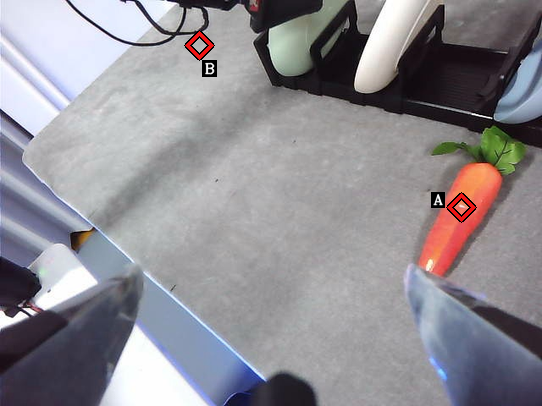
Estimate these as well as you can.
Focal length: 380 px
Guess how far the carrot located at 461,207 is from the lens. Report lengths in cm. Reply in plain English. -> Estimated at 36 centimeters.
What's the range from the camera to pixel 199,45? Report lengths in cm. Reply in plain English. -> Pixel 199,45 sits about 77 centimeters away.
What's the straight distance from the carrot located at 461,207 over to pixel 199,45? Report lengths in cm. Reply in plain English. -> Approximately 61 centimeters.
